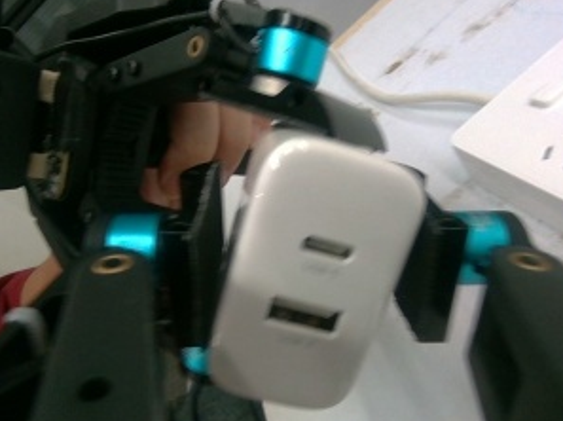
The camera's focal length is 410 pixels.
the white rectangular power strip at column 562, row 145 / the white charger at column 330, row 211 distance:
14.9 cm
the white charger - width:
3.4 cm
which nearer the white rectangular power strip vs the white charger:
The white charger
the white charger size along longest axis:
5.7 cm
